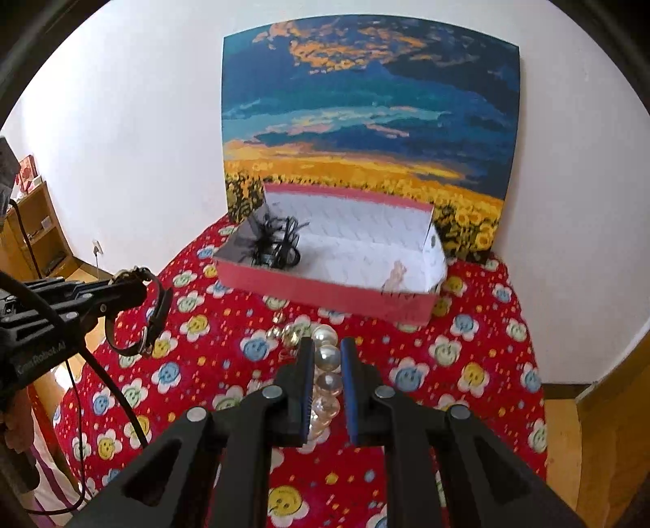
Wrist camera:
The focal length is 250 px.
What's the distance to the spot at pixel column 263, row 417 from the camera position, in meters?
0.066 m
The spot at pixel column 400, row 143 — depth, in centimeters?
30.8 cm
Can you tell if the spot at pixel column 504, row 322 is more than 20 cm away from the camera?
yep
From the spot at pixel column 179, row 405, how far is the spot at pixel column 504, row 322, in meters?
0.393 m
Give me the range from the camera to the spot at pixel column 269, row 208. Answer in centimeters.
40.8 cm
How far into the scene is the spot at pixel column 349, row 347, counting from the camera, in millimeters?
112 mm
